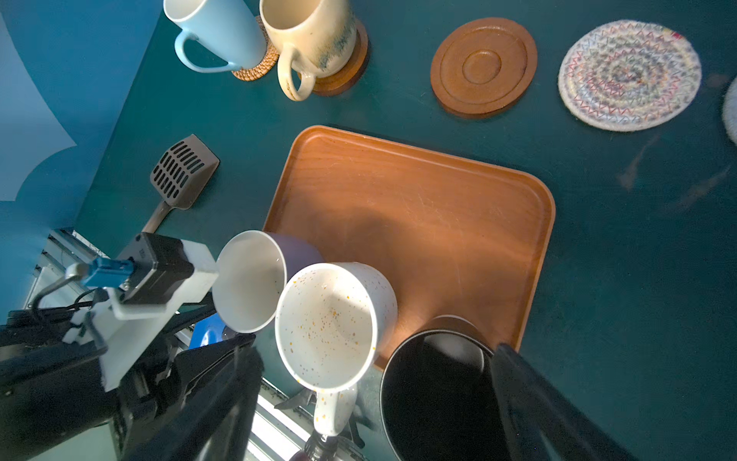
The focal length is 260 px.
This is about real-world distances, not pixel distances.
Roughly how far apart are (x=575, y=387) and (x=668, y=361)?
7.1cm

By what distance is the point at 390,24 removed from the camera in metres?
0.346

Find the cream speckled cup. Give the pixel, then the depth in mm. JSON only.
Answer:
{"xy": [326, 327], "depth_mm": 277}

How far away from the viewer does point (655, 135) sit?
237 millimetres

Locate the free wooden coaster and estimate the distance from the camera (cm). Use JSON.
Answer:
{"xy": [484, 65], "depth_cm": 29.0}

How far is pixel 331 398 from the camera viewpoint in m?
0.201

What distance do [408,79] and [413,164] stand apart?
0.348 ft

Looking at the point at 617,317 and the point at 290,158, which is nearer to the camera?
the point at 617,317

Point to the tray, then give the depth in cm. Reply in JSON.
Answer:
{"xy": [418, 223], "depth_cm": 28.8}

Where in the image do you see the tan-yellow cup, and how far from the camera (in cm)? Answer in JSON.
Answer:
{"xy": [315, 35], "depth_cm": 27.3}

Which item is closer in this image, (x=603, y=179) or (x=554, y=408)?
(x=554, y=408)

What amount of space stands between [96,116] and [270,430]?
60.8 centimetres

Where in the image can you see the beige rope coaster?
(630, 76)

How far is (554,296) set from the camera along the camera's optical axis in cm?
24.1

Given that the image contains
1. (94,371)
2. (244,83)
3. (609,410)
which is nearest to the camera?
(94,371)

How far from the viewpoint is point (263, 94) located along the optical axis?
15.64 inches

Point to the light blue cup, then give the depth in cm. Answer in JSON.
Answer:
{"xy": [223, 35], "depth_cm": 33.6}

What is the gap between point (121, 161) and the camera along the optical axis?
48.1 centimetres

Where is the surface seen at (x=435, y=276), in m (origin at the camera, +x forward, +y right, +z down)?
(0.273, 0.069, 0.062)

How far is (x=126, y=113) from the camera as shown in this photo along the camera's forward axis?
1.654 feet

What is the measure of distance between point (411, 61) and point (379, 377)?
350 mm

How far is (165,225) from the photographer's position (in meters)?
0.417

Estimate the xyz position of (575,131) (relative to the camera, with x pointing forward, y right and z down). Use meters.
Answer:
(0.258, 0.204, -0.076)
